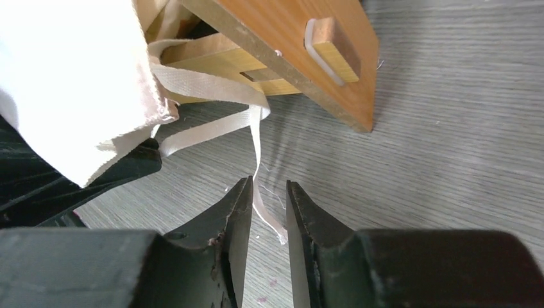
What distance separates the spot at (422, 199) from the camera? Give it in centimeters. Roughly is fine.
about 15 cm
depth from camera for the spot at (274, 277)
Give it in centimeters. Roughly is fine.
about 19 cm
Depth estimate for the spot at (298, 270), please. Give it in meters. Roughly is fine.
about 0.09 m
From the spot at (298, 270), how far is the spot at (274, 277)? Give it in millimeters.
about 117 mm
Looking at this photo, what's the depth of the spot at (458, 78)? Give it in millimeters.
about 153 mm
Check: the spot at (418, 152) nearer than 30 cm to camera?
yep
